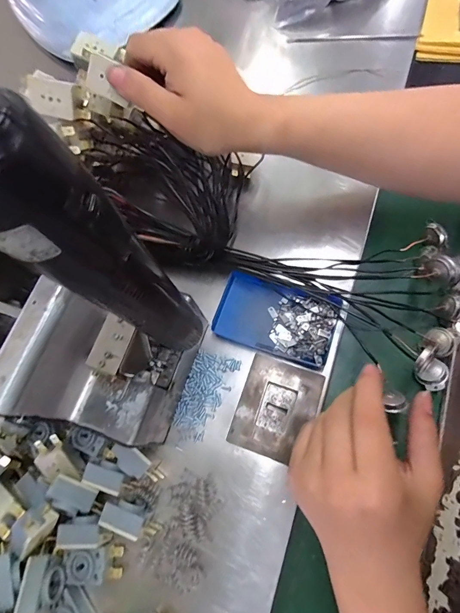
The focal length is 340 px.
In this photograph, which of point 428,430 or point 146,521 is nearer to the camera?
point 428,430

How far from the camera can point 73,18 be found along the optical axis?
477mm

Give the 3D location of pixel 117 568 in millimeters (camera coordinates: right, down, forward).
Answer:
(-94, 219, 285)

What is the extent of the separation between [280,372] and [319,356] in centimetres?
4.2

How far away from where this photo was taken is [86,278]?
13.9 cm

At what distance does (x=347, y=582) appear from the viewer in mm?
232

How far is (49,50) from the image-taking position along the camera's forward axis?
1.733ft

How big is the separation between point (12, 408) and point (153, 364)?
0.095 meters

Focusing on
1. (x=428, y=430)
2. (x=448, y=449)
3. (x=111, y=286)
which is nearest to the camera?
(x=111, y=286)

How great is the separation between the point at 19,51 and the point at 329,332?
2.560 feet

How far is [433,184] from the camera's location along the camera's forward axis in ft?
1.027

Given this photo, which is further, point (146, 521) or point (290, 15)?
point (290, 15)

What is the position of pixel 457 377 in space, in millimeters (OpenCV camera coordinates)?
(215, 67, 324)

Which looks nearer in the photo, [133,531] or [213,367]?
[133,531]

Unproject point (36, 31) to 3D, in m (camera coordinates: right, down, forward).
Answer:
(-0.296, -0.422, 0.524)

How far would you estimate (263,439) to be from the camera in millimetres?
287

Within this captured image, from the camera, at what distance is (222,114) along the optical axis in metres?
0.274

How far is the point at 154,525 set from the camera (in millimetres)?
291

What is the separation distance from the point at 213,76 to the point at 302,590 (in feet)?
1.437

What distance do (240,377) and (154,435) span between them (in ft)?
0.310

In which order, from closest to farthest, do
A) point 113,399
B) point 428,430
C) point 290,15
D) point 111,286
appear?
point 111,286, point 428,430, point 113,399, point 290,15

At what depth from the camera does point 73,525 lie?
0.938ft

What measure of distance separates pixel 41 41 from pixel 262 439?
2.166 feet
